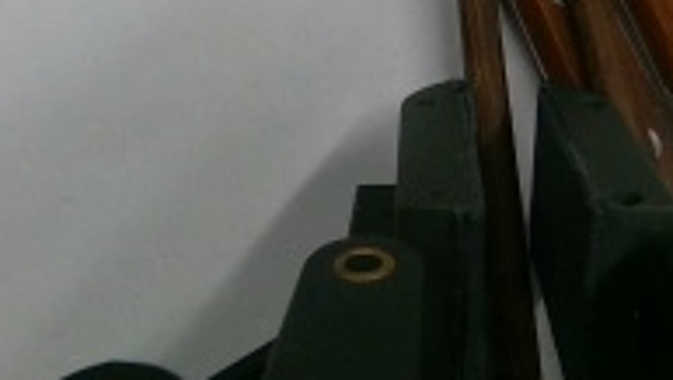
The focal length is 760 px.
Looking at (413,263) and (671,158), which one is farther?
(671,158)

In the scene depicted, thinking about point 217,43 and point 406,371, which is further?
point 217,43

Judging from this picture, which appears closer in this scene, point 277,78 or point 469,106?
point 469,106

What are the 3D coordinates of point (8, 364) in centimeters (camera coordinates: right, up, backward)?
(-4.3, -2.2, -10.9)

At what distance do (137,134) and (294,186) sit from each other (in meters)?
0.03

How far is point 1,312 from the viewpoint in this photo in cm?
11.1

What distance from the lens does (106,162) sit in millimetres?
117

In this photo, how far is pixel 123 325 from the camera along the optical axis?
11.0 cm

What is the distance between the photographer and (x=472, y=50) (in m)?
0.10

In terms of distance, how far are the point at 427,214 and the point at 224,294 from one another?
0.153 feet

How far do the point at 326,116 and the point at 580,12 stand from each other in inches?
1.64

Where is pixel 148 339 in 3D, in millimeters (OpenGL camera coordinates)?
(-25, -20, -110)

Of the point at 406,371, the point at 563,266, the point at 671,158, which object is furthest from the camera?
the point at 671,158

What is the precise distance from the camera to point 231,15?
0.12m

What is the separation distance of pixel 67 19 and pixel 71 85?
0.01 metres

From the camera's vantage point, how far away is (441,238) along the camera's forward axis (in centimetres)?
7.3

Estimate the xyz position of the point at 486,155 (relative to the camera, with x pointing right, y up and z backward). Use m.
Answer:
(0.019, 0.004, -0.094)

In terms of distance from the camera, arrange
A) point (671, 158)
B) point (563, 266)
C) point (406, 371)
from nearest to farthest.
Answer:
1. point (406, 371)
2. point (563, 266)
3. point (671, 158)

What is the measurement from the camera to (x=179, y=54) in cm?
12.2

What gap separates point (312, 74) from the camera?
120 mm

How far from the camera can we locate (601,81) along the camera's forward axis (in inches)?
3.76
